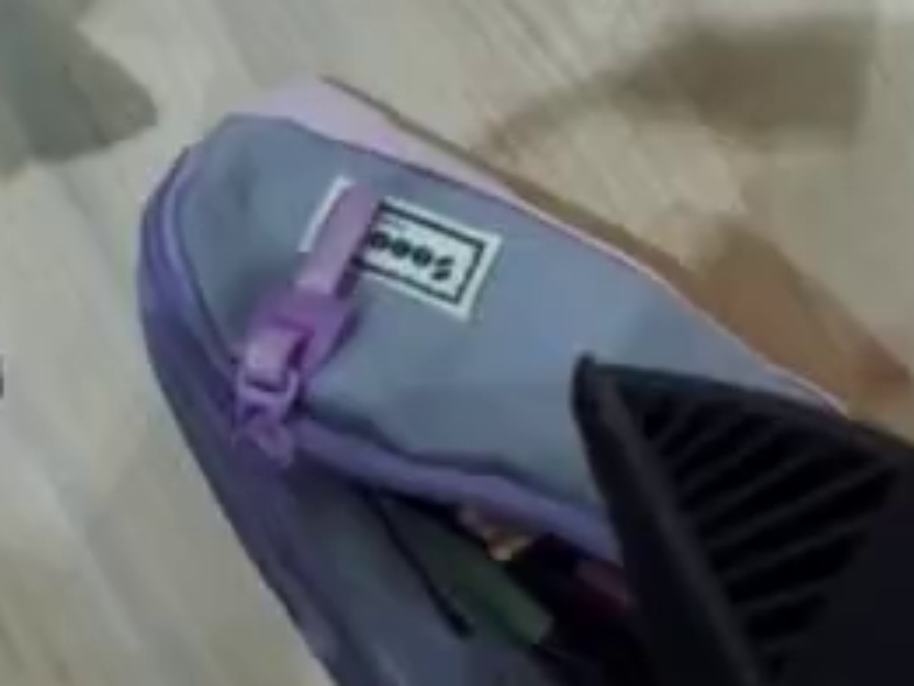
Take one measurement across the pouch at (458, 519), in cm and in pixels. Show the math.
Actual span ≈ 10.7 cm
Edge pixels: (340, 684), (642, 267)
Apparent span = sqrt((642 - 340)^2 + (684 - 267)^2) = 515 px
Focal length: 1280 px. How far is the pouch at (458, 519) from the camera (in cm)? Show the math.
Depth = focal length * actual span / apparent span = 1280 * 10.7 / 515 = 26.6 cm
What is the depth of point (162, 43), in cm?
34.2
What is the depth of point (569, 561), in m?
0.289
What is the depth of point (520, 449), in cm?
24.3
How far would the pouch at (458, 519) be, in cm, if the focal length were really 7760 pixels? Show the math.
Depth = focal length * actual span / apparent span = 7760 * 10.7 / 515 = 161.2 cm
